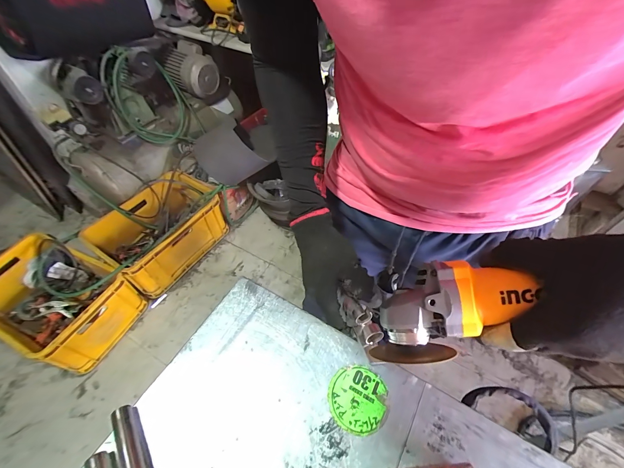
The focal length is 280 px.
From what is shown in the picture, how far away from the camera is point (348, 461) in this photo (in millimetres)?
279

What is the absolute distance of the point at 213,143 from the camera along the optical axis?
1565mm

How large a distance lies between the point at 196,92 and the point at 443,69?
1.652 m

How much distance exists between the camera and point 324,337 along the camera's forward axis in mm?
352

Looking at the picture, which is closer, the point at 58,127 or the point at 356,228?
the point at 356,228

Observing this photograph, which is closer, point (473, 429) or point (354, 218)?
point (473, 429)

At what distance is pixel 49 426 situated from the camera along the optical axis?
1.022 meters

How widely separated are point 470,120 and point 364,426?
12.34 inches

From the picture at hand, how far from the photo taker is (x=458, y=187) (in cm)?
31.1

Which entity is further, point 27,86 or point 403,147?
point 27,86

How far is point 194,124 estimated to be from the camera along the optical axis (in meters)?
1.623

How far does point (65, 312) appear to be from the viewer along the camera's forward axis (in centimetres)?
116.9

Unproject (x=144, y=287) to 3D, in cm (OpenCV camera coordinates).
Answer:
(-74.5, 23.7, 125.8)

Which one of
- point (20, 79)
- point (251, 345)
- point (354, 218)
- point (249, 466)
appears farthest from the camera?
point (20, 79)

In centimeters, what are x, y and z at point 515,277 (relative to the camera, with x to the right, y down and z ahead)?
(19.0, 4.0, 26.4)

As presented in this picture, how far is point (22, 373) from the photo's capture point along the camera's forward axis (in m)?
1.143

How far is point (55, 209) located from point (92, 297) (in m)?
0.724

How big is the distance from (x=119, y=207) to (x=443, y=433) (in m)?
1.503

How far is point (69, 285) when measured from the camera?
1.237 m

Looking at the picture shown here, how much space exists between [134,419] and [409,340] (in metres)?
0.292

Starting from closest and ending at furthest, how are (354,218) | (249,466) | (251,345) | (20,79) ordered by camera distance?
(249,466), (251,345), (354,218), (20,79)

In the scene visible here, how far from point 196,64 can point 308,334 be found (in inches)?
64.60

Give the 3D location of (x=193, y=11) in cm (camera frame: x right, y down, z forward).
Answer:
(-61.5, -116.2, 147.0)
